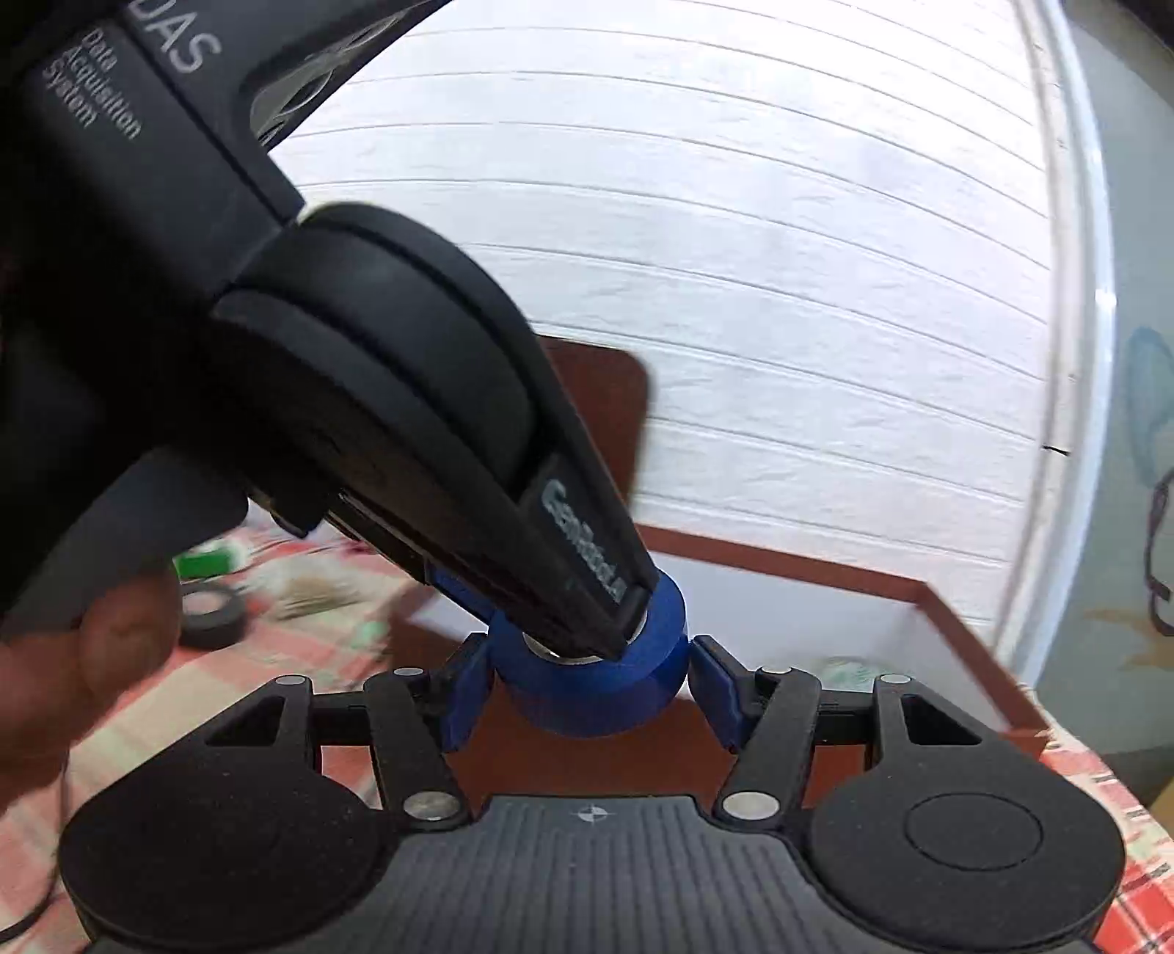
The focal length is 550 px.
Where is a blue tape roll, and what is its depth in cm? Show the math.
Position in the image: (605, 697)
Edge pixels: (506, 685), (687, 641)
Size in the image = √((687 - 506)² + (685 - 641)²) = 186 px
Actual size ≈ 4.4 cm
Distance from the camera = focal length · actual size / size in the image = 550 · 4.4 / 186 = 13.0 cm
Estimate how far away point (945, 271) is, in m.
0.464
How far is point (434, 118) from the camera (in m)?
0.472
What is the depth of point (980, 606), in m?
0.531
